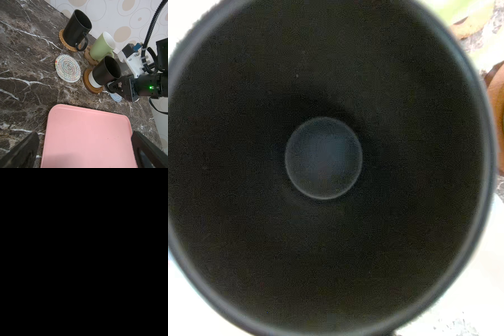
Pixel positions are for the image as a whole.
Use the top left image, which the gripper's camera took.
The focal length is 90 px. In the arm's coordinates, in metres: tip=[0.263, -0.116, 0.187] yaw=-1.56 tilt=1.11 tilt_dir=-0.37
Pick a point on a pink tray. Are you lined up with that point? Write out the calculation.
Pink tray: at (83, 130)
Spot straight below the gripper: (37, 140)
Offset right in the picture ≈ 0.127 m
Offset up in the picture ≈ 0.025 m
Picture right, in the arm's axes = (cos(yaw), sin(yaw)) = (cos(-1.56), sin(-1.56)) = (0.011, -1.000)
Picture up, in the arm's axes = (-sin(yaw), cos(yaw)) = (1.000, 0.011)
Move = offset right · picture right + offset up · picture up = 0.127 · (0.011, -1.000) + 0.025 · (1.000, 0.011) = (0.026, -0.127) m
Goal = tip + move = (0.263, -0.116) + (0.026, -0.127) = (0.289, -0.243) m
Distance to move = √(0.026² + (-0.127)²) = 0.130 m
Lined up (within 0.02 m)? 0.130 ≥ 0.02, so no
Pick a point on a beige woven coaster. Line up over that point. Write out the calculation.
Beige woven coaster: at (68, 68)
Spot straight below the gripper: (37, 140)
Offset right in the picture ≈ 0.053 m
Offset up in the picture ≈ 0.214 m
Picture right, in the arm's axes = (cos(yaw), sin(yaw)) = (cos(-1.56), sin(-1.56)) = (0.011, -1.000)
Picture up, in the arm's axes = (-sin(yaw), cos(yaw)) = (1.000, 0.011)
Move = offset right · picture right + offset up · picture up = 0.053 · (0.011, -1.000) + 0.214 · (1.000, 0.011) = (0.215, -0.051) m
Goal = tip + move = (0.263, -0.116) + (0.215, -0.051) = (0.478, -0.167) m
Distance to move = √(0.215² + (-0.051)²) = 0.221 m
Lined up to begin with (within 0.02 m)? 0.221 ≥ 0.02, so no
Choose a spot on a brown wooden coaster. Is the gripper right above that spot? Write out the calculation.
Brown wooden coaster: at (93, 89)
Spot straight below the gripper: (37, 140)
Offset right in the picture ≈ 0.171 m
Offset up in the picture ≈ 0.168 m
Picture right, in the arm's axes = (cos(yaw), sin(yaw)) = (cos(-1.56), sin(-1.56)) = (0.011, -1.000)
Picture up, in the arm's axes = (-sin(yaw), cos(yaw)) = (1.000, 0.011)
Move = offset right · picture right + offset up · picture up = 0.171 · (0.011, -1.000) + 0.168 · (1.000, 0.011) = (0.170, -0.169) m
Goal = tip + move = (0.263, -0.116) + (0.170, -0.169) = (0.433, -0.285) m
Distance to move = √(0.170² + (-0.169)²) = 0.240 m
Lined up (within 0.02 m)? 0.240 ≥ 0.02, so no
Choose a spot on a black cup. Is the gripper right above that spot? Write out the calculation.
Black cup: at (104, 72)
Spot straight below the gripper: (37, 140)
Offset right in the picture ≈ 0.142 m
Offset up in the picture ≈ 0.180 m
Picture right, in the arm's axes = (cos(yaw), sin(yaw)) = (cos(-1.56), sin(-1.56)) = (0.011, -1.000)
Picture up, in the arm's axes = (-sin(yaw), cos(yaw)) = (1.000, 0.011)
Move = offset right · picture right + offset up · picture up = 0.142 · (0.011, -1.000) + 0.180 · (1.000, 0.011) = (0.182, -0.140) m
Goal = tip + move = (0.263, -0.116) + (0.182, -0.140) = (0.445, -0.256) m
Distance to move = √(0.182² + (-0.140)²) = 0.230 m
Lined up (within 0.02 m)? 0.230 ≥ 0.02, so no
